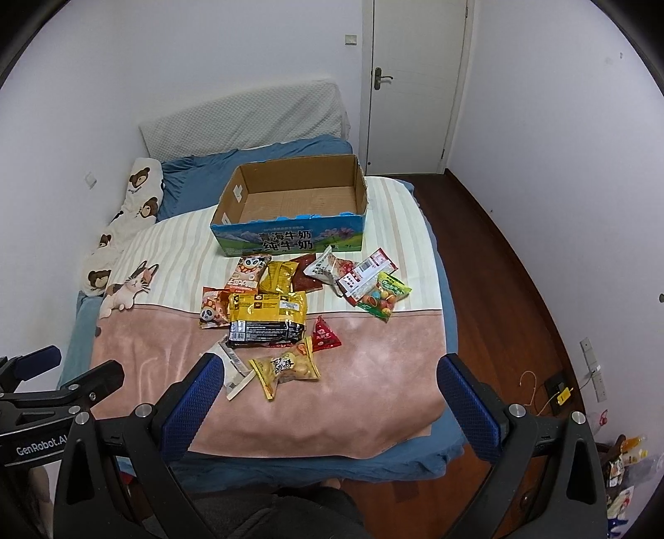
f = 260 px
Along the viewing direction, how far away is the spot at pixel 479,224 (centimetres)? That's 146.5 centimetres.
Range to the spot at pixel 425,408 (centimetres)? Approximately 35.1 centimetres.
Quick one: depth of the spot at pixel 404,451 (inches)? Roughly 15.8 inches.
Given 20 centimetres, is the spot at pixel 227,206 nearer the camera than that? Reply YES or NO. NO
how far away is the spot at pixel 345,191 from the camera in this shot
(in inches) I'd estimate 22.3 inches.
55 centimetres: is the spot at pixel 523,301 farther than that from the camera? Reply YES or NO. YES
